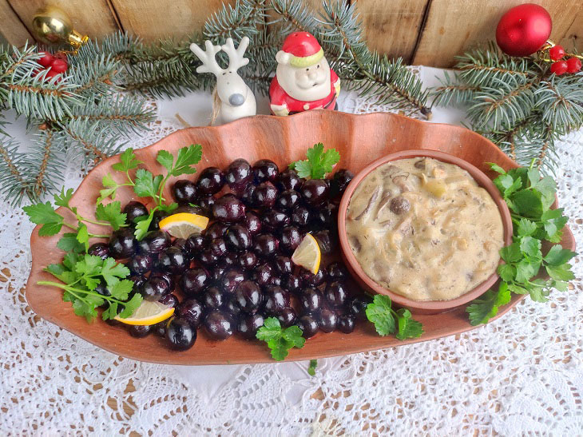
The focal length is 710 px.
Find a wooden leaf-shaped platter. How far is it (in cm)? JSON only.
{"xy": [281, 150], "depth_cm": 64.2}
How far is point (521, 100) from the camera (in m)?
0.660
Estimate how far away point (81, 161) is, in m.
0.684
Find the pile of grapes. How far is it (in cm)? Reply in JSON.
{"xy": [242, 257], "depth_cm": 58.7}
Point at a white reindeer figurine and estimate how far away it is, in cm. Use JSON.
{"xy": [228, 79], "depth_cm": 63.4}
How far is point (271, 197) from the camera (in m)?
0.607
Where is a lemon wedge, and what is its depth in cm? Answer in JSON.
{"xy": [148, 314], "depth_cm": 56.8}
